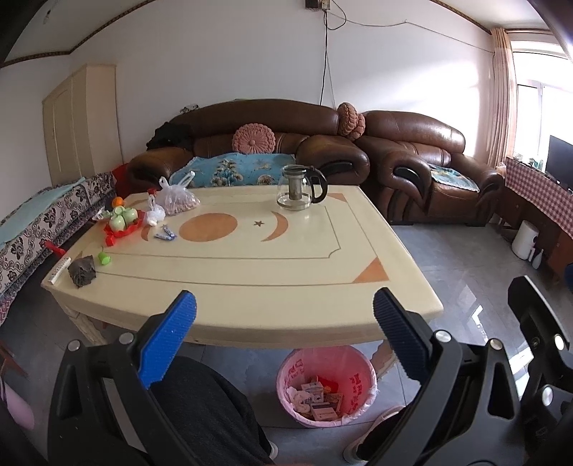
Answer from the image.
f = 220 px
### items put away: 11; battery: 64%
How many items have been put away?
11 items

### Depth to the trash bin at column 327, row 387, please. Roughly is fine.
From the lens, the trash bin at column 327, row 387 is about 59 cm away.

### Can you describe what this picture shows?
A living room with brown leather seating and a large cream table holding a jug, bags and a few small items, seen from behind a pair of gripper jaws.

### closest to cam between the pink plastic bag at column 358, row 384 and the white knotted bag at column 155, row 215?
Between the white knotted bag at column 155, row 215 and the pink plastic bag at column 358, row 384, the nearer to the camera turns out to be the pink plastic bag.

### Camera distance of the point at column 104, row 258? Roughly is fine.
In this image, the depth of the point at column 104, row 258 is roughly 52 cm.

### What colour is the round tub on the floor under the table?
Pink

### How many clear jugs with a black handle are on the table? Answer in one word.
One

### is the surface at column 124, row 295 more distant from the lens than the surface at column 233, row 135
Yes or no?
No.

